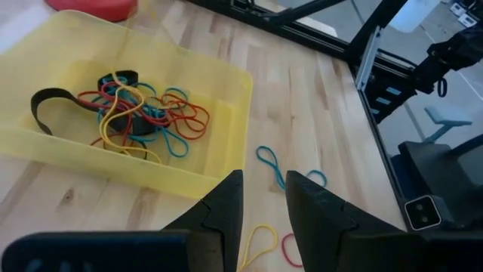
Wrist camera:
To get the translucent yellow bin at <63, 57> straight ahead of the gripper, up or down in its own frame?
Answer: up
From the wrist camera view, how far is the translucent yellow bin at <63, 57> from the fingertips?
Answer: 34.3 centimetres
